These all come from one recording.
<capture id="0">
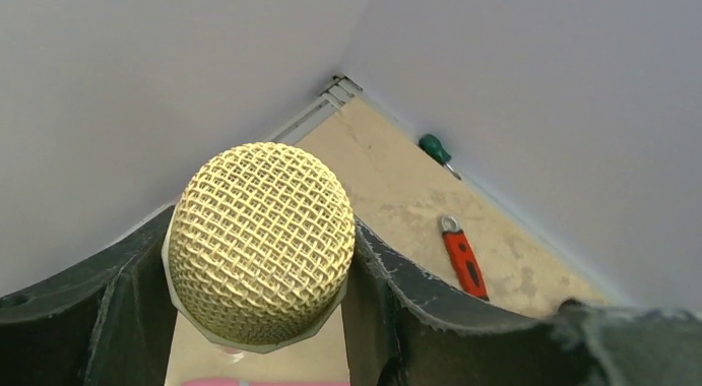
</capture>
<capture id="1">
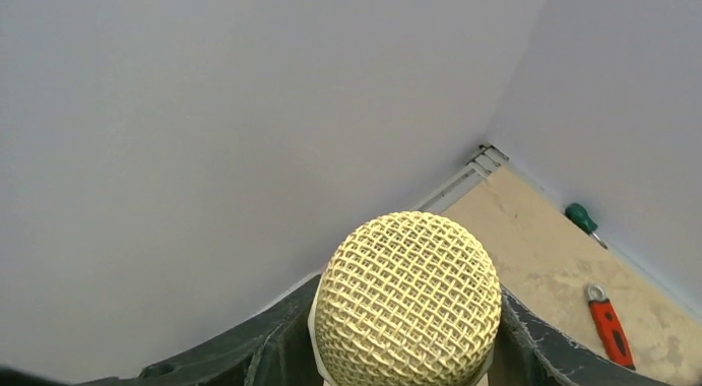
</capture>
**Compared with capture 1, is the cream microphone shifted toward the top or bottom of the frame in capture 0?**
Top

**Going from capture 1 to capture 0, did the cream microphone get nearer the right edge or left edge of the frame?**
Left edge

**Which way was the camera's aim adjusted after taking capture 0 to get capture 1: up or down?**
Up

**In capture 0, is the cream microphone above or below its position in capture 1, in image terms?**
Above

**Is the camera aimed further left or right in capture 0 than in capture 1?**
Right

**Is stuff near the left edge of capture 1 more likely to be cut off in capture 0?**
Yes

